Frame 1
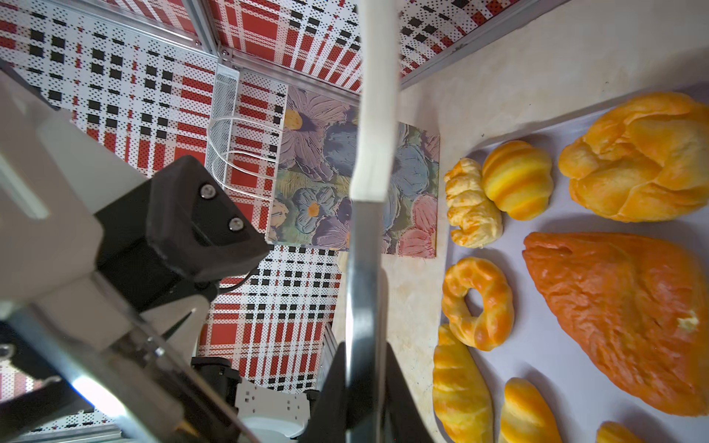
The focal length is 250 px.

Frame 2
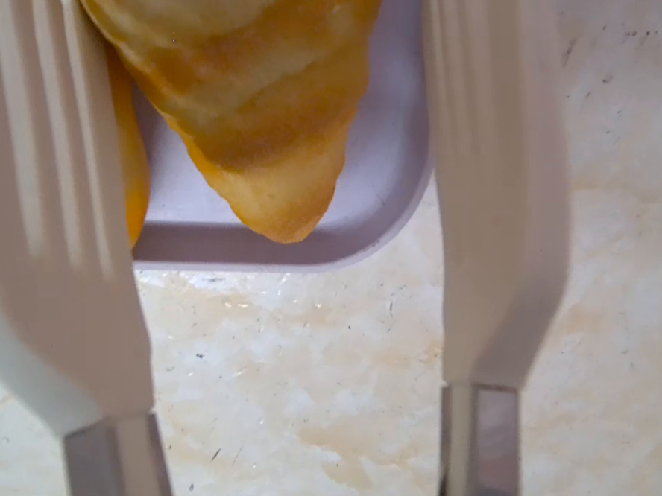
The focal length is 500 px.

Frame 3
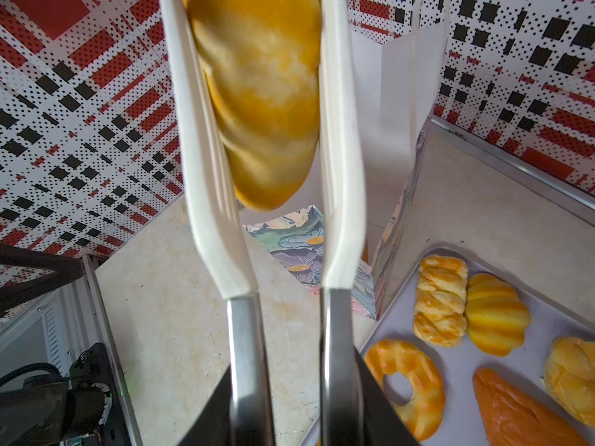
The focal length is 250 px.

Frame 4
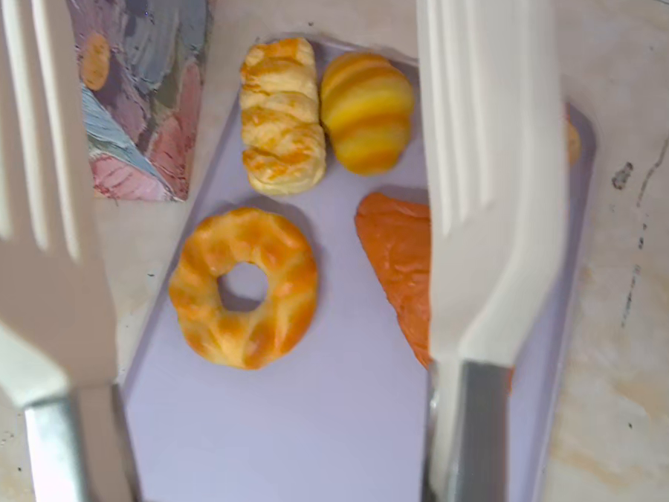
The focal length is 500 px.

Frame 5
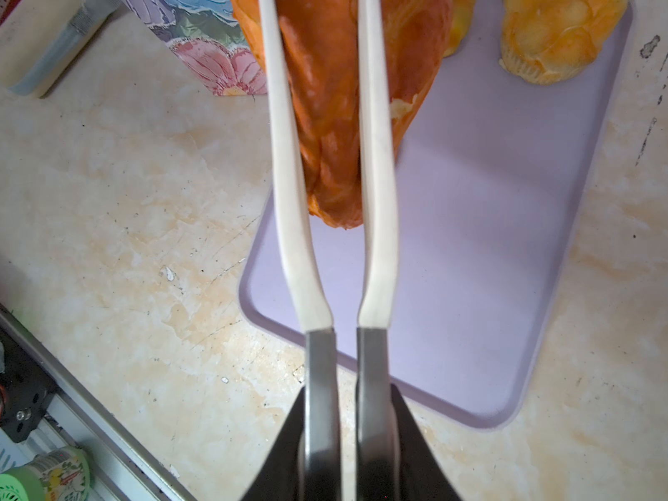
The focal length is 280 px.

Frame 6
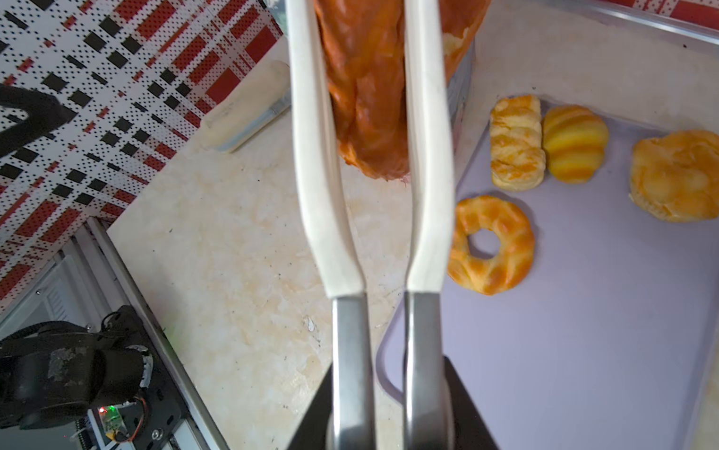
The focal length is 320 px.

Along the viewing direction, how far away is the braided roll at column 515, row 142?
34.0 centimetres
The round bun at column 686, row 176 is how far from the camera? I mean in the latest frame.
27.0 centimetres
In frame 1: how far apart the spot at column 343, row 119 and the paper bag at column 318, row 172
9.0 centimetres
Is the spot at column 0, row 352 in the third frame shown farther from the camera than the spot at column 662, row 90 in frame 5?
yep
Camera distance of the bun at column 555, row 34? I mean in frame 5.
20.7 centimetres
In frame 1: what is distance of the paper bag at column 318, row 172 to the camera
35.4 centimetres
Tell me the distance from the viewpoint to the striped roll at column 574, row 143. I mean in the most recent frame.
32.1 centimetres
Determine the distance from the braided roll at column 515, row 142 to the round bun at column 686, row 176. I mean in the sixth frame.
15.4 centimetres
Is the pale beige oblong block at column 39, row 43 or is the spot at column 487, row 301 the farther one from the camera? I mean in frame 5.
the pale beige oblong block at column 39, row 43
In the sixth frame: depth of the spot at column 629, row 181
32.6 centimetres
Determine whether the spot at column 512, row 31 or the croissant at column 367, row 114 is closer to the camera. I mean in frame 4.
the spot at column 512, row 31
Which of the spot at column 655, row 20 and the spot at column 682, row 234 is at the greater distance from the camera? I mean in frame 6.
the spot at column 655, row 20
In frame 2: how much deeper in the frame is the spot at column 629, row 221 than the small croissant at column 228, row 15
9.2 centimetres
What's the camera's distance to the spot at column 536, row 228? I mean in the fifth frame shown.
23.4 centimetres
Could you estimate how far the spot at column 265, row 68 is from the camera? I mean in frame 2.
9.9 centimetres
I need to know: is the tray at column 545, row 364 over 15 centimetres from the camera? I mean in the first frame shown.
yep
